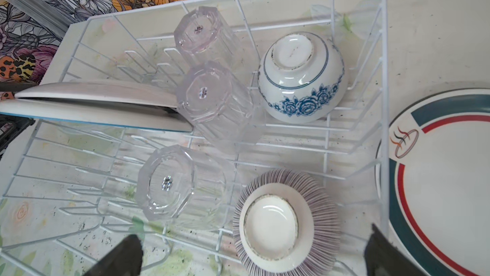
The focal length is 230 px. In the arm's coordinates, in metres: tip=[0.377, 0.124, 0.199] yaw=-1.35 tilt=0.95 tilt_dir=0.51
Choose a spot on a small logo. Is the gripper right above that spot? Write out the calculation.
Small logo: pixel (406, 142)
Where the gripper would land: (298, 237)
Gap right in the image ~ 0.110 m
Gap up in the image ~ 0.082 m
Image right, in the arm's axes = (cos(yaw), sin(yaw)) = (cos(-1.35), sin(-1.35)) = (0.219, -0.976)
Image up, in the arm's axes = (-sin(yaw), cos(yaw)) = (0.976, 0.219)
Move = gap right * image right + gap up * image up = 0.110 * (0.219, -0.976) + 0.082 * (0.976, 0.219) = (0.104, -0.089) m
Target = tip + move = (0.377, 0.124) + (0.104, -0.089) = (0.481, 0.035) m
Length of the move = sqrt(0.104**2 + (-0.089)**2) = 0.137 m
Lined up (within 0.02 m)? 0.137 >= 0.02, so no
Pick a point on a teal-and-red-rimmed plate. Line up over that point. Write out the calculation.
Teal-and-red-rimmed plate: pixel (487, 149)
Where the gripper would land: (298, 237)
Gap right in the image ~ 0.178 m
Gap up in the image ~ 0.070 m
Image right, in the arm's axes = (cos(yaw), sin(yaw)) = (cos(-1.35), sin(-1.35)) = (0.219, -0.976)
Image up, in the arm's axes = (-sin(yaw), cos(yaw)) = (0.976, 0.219)
Move = gap right * image right + gap up * image up = 0.178 * (0.219, -0.976) + 0.070 * (0.976, 0.219) = (0.107, -0.158) m
Target = tip + move = (0.377, 0.124) + (0.107, -0.158) = (0.484, -0.034) m
Length of the move = sqrt(0.107**2 + (-0.158)**2) = 0.191 m
Already lined up (within 0.02 m)? 0.191 >= 0.02, so no
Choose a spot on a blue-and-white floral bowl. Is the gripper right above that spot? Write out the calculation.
Blue-and-white floral bowl: pixel (303, 77)
Where the gripper would land: (298, 237)
Gap right in the image ~ 0.017 m
Gap up in the image ~ 0.142 m
Image right, in the arm's axes = (cos(yaw), sin(yaw)) = (cos(-1.35), sin(-1.35)) = (0.219, -0.976)
Image up, in the arm's axes = (-sin(yaw), cos(yaw)) = (0.976, 0.219)
Move = gap right * image right + gap up * image up = 0.017 * (0.219, -0.976) + 0.142 * (0.976, 0.219) = (0.142, 0.015) m
Target = tip + move = (0.377, 0.124) + (0.142, 0.015) = (0.519, 0.139) m
Length of the move = sqrt(0.142**2 + 0.015**2) = 0.143 m
Lined up (within 0.02 m)? 0.143 >= 0.02, so no
